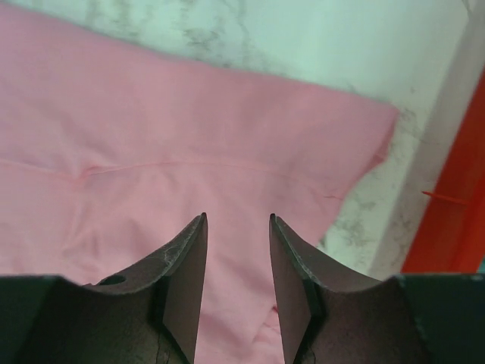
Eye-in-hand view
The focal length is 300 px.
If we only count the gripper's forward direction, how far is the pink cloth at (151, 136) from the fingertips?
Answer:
4.3 inches.
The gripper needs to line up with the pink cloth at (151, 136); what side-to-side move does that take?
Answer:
Left 2.8 inches.
